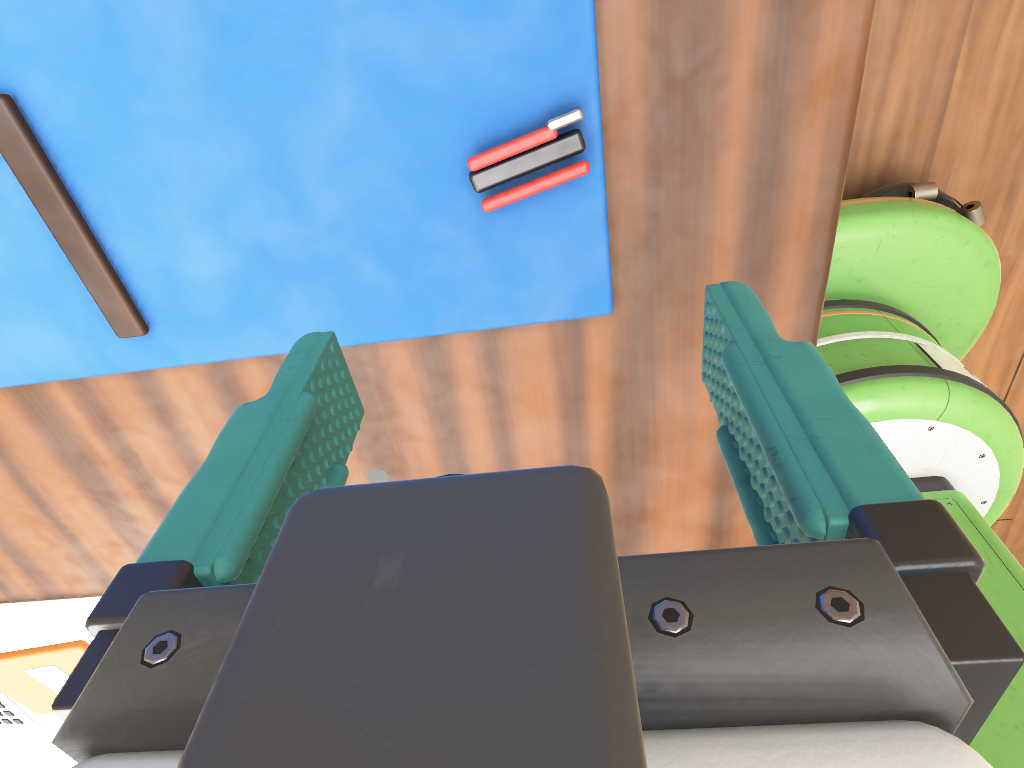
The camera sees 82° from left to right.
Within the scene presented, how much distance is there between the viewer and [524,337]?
0.381 m

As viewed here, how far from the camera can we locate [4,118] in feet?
0.970

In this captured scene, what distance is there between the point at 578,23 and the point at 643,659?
11.27 inches

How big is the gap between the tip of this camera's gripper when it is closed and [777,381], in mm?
68

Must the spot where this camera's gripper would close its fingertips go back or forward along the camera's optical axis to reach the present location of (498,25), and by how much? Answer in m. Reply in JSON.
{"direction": "forward", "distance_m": 0.115}

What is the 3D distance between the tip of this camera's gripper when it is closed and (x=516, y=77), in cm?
18.9

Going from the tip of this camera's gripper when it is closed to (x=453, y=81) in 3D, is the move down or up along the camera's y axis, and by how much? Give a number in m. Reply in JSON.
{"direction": "up", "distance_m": 0.139}

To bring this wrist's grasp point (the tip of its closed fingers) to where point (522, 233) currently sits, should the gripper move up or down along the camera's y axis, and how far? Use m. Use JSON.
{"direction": "up", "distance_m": 0.076}

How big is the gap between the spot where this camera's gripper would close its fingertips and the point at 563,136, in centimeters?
18.1

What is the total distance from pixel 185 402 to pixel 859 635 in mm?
449

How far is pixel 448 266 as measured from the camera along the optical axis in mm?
345

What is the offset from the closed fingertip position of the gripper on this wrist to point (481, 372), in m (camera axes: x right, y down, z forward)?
(-0.023, 0.001, 0.240)

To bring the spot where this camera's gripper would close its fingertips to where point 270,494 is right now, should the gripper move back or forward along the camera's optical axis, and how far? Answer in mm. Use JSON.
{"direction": "back", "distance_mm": 48}

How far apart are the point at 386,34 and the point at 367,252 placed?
0.111m

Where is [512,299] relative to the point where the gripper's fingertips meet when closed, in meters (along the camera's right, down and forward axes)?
(-0.002, -0.043, 0.198)

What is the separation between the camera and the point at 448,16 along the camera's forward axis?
0.271 metres

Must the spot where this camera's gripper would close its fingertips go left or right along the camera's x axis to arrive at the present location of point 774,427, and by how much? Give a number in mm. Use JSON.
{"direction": "right", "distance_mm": 43}

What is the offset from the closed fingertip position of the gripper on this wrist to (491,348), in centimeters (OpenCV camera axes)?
(-1.6, -1.5, 22.9)

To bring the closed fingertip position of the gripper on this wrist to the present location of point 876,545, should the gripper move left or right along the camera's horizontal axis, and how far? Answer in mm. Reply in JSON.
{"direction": "right", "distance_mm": 40}

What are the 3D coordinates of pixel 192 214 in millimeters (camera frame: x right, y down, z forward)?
(-178, -95, 331)
